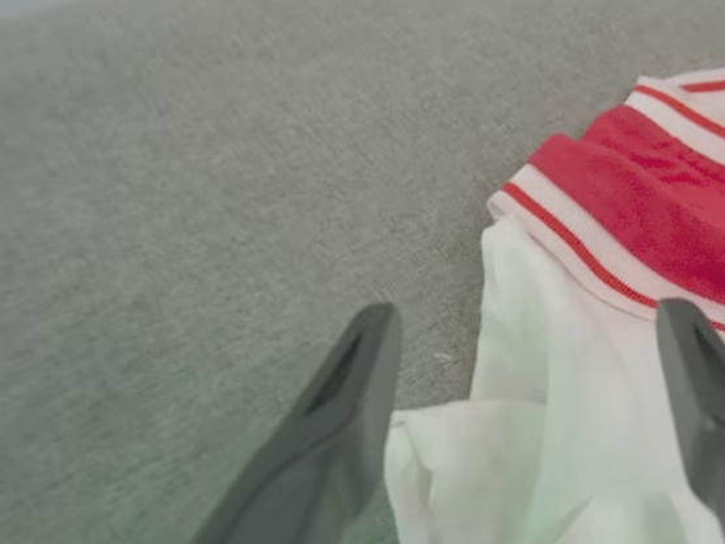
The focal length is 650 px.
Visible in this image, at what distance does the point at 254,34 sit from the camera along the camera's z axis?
0.801 ft

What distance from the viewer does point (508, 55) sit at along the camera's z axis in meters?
0.23

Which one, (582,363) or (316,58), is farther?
(316,58)

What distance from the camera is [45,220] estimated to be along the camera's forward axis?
205mm

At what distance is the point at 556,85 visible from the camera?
0.735 feet

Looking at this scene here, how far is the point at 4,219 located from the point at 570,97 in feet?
0.58

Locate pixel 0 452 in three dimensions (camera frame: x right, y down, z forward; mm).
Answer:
(-79, 40, 172)

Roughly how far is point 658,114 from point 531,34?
75mm

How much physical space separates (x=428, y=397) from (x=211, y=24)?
16.3 centimetres

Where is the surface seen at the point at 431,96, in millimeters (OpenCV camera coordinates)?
(23, -61, 223)

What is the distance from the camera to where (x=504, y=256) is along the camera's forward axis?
16.1cm

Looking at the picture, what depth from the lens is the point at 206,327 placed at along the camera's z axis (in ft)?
0.60

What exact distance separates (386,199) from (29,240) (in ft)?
0.31

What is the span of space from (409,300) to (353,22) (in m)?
0.12

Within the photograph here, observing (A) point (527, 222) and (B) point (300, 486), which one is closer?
(B) point (300, 486)

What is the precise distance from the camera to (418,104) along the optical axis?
0.726ft

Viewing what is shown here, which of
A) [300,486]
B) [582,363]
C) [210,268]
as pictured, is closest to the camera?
[300,486]

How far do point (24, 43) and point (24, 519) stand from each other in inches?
6.30

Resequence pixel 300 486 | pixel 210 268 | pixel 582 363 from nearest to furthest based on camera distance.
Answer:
pixel 300 486 → pixel 582 363 → pixel 210 268

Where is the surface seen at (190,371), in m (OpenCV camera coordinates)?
(-0.040, 0.024, 0.177)

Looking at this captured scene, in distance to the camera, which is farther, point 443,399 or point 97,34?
point 97,34

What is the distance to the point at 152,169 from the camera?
0.21 meters

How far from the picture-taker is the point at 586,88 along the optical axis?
22.2 centimetres
